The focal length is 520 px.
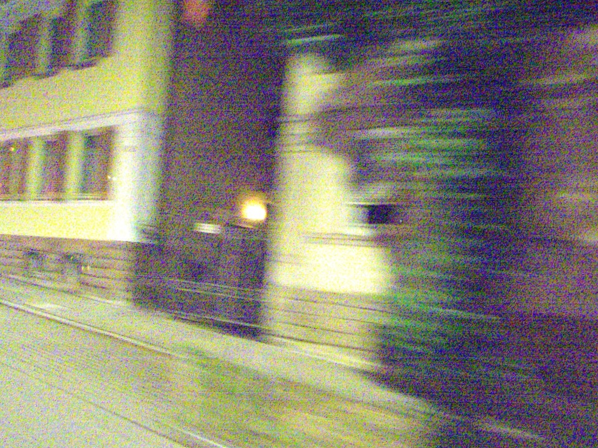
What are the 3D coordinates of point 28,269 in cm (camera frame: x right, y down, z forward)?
(-673, 107, 1278)

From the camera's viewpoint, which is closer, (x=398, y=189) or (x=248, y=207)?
(x=398, y=189)

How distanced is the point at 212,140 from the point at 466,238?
385 inches

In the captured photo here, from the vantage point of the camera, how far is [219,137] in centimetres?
1298

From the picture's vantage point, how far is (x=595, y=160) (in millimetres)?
6267

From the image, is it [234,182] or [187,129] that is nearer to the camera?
[187,129]

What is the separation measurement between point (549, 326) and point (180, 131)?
28.2 feet

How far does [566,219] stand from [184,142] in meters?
8.26

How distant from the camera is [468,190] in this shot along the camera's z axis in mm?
3680

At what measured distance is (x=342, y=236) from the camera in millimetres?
7993

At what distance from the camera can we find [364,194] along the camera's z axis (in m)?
7.95

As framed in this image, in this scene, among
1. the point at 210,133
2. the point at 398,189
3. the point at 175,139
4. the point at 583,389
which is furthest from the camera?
the point at 210,133

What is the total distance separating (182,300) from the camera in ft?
38.3

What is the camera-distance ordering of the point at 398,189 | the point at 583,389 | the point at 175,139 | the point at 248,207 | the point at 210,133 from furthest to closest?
the point at 248,207
the point at 210,133
the point at 175,139
the point at 398,189
the point at 583,389

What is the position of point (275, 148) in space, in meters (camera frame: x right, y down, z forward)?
(-0.70, -2.04, 15.07)

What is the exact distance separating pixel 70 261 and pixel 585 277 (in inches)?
409

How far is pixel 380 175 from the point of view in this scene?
25.8 feet

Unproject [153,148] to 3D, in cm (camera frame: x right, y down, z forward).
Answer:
(-309, -153, 1118)

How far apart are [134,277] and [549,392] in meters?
7.86

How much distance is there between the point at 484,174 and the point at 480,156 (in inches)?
13.9

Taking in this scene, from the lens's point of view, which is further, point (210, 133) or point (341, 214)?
point (210, 133)

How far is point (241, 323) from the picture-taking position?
29.7ft

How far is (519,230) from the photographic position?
3812mm
